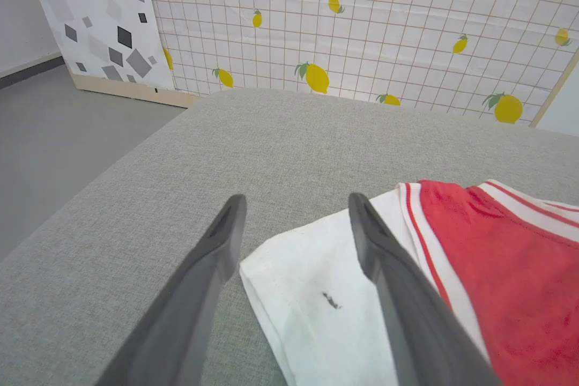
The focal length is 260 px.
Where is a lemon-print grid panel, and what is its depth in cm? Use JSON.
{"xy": [400, 53], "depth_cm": 75.0}
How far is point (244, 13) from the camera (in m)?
0.794
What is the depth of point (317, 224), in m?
0.197
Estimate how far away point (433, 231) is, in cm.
18.3
